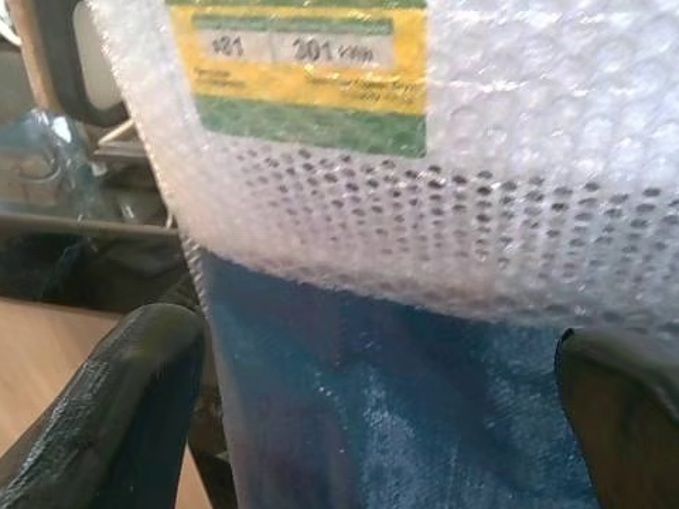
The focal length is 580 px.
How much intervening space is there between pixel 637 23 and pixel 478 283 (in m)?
0.09

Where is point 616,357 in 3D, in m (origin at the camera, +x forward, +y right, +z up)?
(0.082, 0.040, -0.015)

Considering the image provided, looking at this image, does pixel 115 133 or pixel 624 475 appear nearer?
pixel 624 475

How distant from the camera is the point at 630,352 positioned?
81 millimetres

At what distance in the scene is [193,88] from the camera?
0.622 feet

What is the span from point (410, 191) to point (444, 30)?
51 millimetres

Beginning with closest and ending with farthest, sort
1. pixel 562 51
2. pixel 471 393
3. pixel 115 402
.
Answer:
1. pixel 115 402
2. pixel 562 51
3. pixel 471 393

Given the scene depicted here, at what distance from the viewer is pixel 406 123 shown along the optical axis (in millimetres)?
165

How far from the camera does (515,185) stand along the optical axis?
165 mm

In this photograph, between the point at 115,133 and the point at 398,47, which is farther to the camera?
the point at 115,133

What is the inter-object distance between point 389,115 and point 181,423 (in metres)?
0.11

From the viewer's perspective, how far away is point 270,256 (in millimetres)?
230

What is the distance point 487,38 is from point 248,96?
76mm

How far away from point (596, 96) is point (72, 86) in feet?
1.04

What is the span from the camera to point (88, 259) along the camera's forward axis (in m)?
0.46

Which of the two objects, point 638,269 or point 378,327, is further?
point 378,327

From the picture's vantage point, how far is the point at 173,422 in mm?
77

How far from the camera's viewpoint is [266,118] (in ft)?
0.60

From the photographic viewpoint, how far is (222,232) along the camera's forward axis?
0.23 meters

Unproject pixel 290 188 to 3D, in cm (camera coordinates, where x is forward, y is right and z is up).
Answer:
(20.0, -1.7, 2.3)

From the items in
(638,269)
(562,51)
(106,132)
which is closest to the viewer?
(562,51)

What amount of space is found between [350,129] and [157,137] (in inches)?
3.39

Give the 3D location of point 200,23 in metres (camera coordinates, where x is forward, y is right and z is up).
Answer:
(0.172, -0.042, 0.069)
